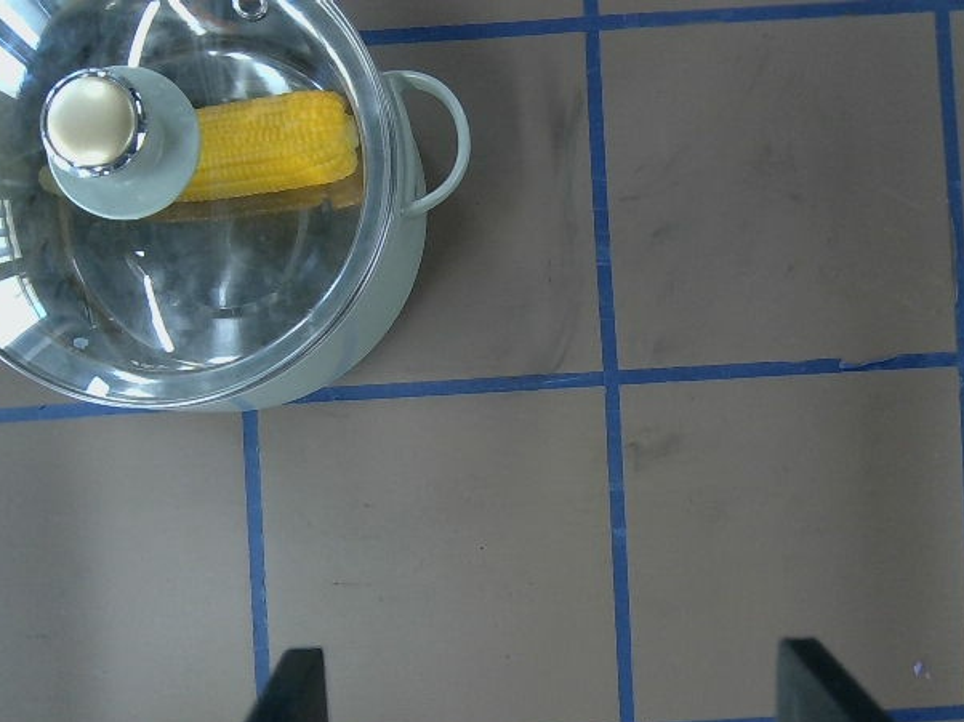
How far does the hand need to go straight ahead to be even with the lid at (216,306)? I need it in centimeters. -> 29.8 centimeters.
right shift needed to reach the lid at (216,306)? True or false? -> False.
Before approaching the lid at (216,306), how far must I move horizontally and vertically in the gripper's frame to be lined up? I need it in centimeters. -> Left by 17.9 centimeters; up by 7.8 centimeters.
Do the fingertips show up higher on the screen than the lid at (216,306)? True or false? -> False.
